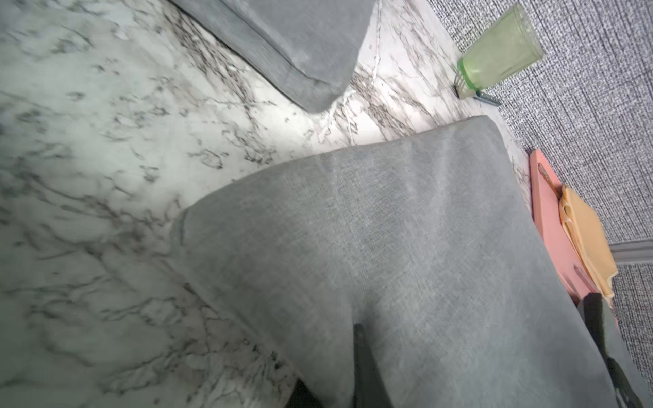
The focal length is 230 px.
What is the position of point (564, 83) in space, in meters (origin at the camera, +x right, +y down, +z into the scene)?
(0.443, -0.221, 0.434)

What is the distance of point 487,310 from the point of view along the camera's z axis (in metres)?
0.147

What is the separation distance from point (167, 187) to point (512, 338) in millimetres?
227

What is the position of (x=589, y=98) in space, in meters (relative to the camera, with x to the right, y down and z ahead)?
(0.494, -0.195, 0.436)

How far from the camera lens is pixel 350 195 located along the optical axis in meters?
0.127

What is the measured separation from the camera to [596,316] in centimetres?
33.5

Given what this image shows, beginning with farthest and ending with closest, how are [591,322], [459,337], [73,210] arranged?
[591,322] > [459,337] > [73,210]

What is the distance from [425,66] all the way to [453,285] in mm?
294

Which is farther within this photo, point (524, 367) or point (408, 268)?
point (524, 367)

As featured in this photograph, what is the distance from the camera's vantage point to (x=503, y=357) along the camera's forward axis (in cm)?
14.3

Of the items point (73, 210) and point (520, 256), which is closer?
point (73, 210)

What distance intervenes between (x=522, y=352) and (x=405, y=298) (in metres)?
0.120

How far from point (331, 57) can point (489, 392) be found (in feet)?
0.709

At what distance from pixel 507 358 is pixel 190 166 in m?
0.218

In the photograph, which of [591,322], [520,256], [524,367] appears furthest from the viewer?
[591,322]

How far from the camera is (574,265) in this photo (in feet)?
1.503

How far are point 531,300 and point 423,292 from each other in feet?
0.450

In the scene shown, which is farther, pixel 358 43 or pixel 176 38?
pixel 358 43

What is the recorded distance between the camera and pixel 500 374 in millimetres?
137

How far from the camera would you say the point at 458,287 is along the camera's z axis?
5.44 inches

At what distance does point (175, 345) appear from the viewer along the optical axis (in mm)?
97

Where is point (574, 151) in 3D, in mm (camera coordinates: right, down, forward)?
(533, -115, 500)

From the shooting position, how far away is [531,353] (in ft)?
0.541
